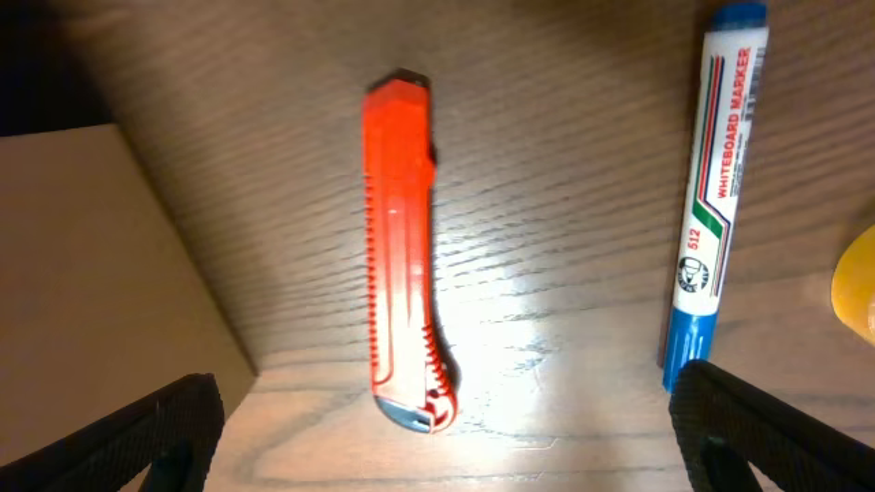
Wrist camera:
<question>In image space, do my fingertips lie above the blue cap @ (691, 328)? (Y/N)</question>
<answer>N.</answer>
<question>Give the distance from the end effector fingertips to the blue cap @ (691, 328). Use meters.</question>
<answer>0.118</answer>
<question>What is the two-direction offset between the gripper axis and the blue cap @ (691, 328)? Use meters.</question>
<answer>right 0.095 and down 0.025</answer>
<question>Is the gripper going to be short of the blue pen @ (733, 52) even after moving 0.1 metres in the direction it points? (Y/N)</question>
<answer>N.</answer>
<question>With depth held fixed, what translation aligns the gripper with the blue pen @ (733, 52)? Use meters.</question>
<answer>right 0.085 and up 0.069</answer>
